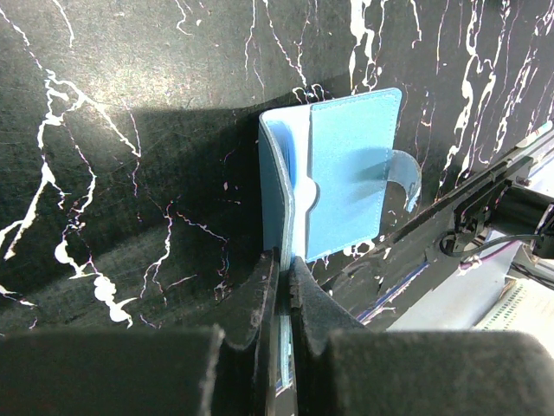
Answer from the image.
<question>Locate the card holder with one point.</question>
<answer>(344,173)</answer>
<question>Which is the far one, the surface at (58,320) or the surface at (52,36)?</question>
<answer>the surface at (58,320)</answer>
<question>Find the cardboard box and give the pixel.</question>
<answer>cardboard box not found</answer>
